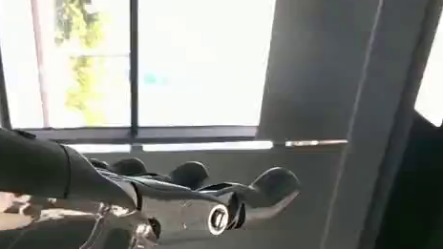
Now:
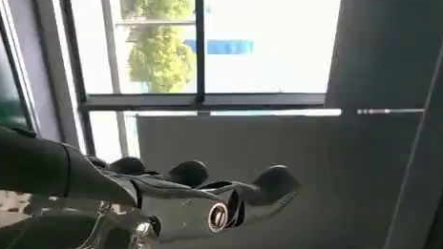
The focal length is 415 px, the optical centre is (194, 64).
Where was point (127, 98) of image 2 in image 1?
[59, 132]
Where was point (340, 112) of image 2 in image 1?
[270, 144]
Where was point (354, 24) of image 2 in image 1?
[283, 59]
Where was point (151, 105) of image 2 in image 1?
[84, 138]
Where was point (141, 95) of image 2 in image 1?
[73, 129]
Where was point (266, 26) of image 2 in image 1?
[200, 59]
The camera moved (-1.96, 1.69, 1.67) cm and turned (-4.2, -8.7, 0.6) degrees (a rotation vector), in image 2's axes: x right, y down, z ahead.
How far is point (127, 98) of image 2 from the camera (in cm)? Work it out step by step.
Match in image 1: (59, 132)
Lens distortion: small
With the camera's turn undone = (59, 132) rotated by (4.2, 8.7, -0.6) degrees = (127, 100)
Shift in y = 100 - 98 = 2 px, too small to triangulate
Estimated depth ≈ 402.6 cm
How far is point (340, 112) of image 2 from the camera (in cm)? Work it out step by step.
Match in image 1: (270, 144)
Lens distortion: small
With the camera's turn undone = (270, 144) rotated by (4.2, 8.7, -0.6) degrees = (337, 114)
Shift in x = 337 - 340 = -3 px, too small to triangulate
Estimated depth ≈ 385.6 cm
